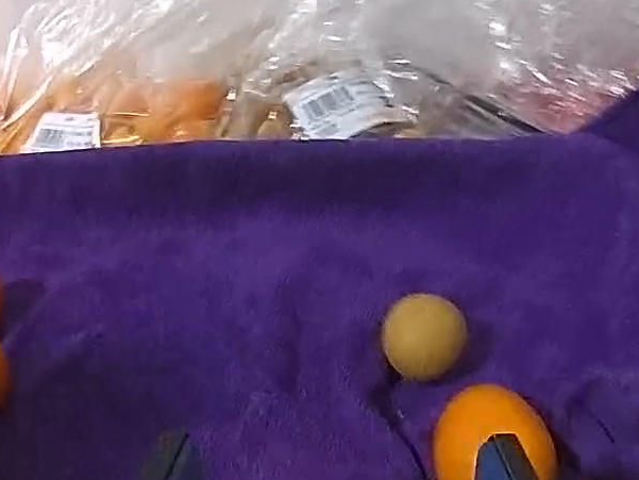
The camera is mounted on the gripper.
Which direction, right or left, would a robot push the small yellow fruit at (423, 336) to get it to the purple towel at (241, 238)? Left.
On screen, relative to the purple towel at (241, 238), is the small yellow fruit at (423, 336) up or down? Down.
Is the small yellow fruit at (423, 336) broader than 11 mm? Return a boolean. True
